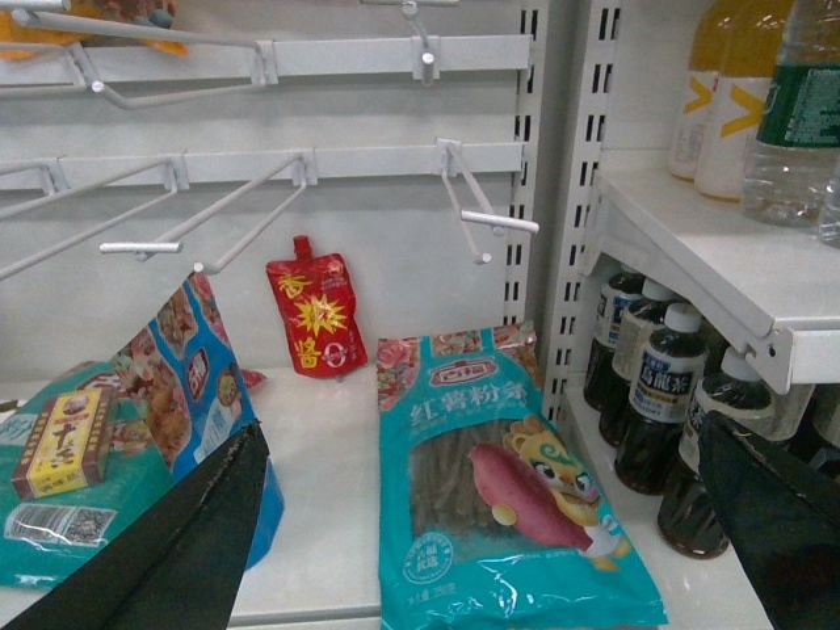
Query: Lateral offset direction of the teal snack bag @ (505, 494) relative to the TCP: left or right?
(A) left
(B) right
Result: (B) right
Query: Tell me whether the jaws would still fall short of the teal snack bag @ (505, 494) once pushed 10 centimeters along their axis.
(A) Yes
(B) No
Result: (A) Yes
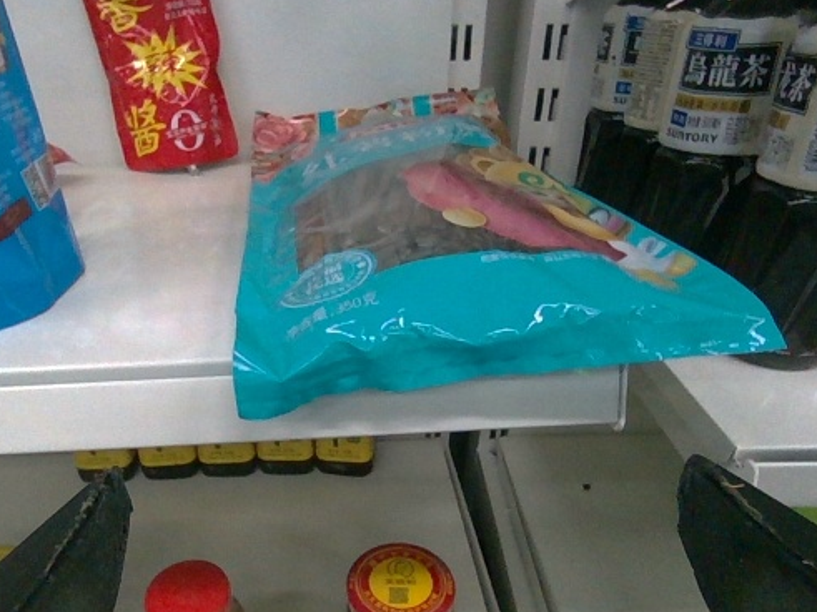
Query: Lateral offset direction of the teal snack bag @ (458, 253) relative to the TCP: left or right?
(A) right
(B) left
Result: (A) right
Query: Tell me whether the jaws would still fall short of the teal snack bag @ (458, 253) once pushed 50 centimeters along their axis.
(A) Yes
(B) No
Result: (B) No
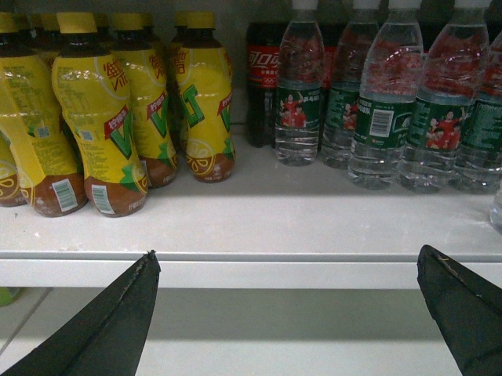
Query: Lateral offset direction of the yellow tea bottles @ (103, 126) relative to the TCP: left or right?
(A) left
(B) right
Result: (A) left
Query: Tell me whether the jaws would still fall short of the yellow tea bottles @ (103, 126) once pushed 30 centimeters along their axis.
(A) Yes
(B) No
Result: (B) No
